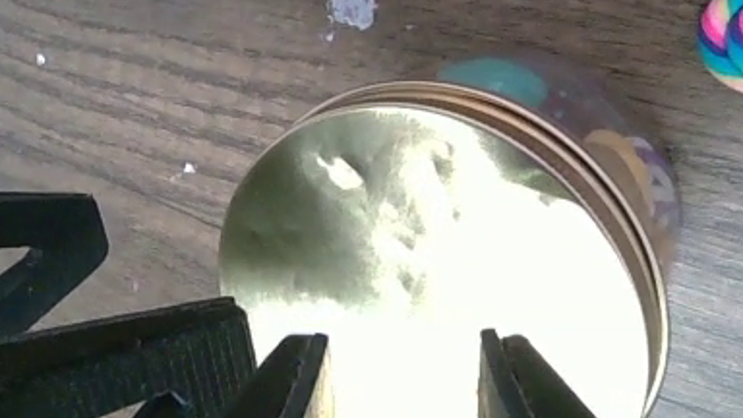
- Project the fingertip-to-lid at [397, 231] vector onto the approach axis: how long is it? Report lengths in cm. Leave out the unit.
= 3.7
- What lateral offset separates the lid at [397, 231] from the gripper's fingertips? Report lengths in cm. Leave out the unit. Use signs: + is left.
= 0.1
